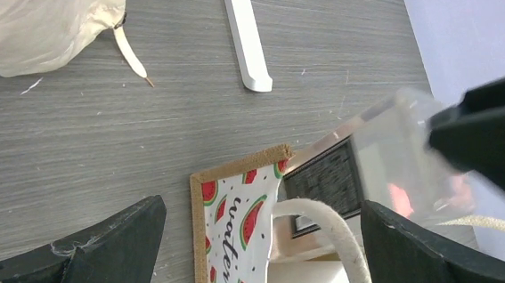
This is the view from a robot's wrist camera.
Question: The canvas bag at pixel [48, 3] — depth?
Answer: around 0.207 m

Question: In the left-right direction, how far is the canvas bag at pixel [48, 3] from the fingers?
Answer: left 0.129 m

